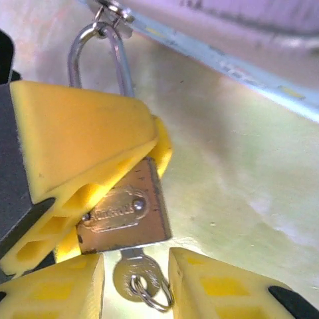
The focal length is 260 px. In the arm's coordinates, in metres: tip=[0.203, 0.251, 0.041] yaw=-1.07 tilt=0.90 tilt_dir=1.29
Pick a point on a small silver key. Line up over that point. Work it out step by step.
Small silver key: pixel (136, 277)
Spot straight below the gripper: (136, 261)
Error right in the picture ~ 0.006 m
Error up in the picture ~ -0.003 m
Picture right, in the arm's axes = (cos(yaw), sin(yaw)) = (cos(-1.07), sin(-1.07)) = (0.480, -0.877)
Picture up, in the arm's axes = (-sin(yaw), cos(yaw)) = (0.877, 0.480)
Move = error right * picture right + error up * picture up = 0.006 * (0.480, -0.877) + (-0.003) * (0.877, 0.480) = (0.000, -0.007) m
Goal = tip + move = (0.203, 0.251) + (0.000, -0.007) = (0.203, 0.244) m
Distance to move = sqrt(0.000**2 + (-0.007)**2) = 0.007 m
Already lined up (within 0.02 m)? 0.007 < 0.02, so yes
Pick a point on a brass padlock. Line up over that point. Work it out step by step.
Brass padlock: pixel (126, 206)
Spot straight below the gripper: (136, 261)
Error right in the picture ~ 0.011 m, ignoring height (the point only appears left of the landing spot because of the viewpoint)
Error up in the picture ~ 0.020 m
Picture right, in the arm's axes = (cos(yaw), sin(yaw)) = (cos(-1.07), sin(-1.07)) = (0.480, -0.877)
Picture up, in the arm's axes = (-sin(yaw), cos(yaw)) = (0.877, 0.480)
Move = error right * picture right + error up * picture up = 0.011 * (0.480, -0.877) + 0.020 * (0.877, 0.480) = (0.023, 0.000) m
Goal = tip + move = (0.203, 0.251) + (0.023, 0.000) = (0.226, 0.251) m
Distance to move = sqrt(0.023**2 + 0.000**2) = 0.023 m
Already lined up (within 0.02 m)? 0.023 >= 0.02, so no
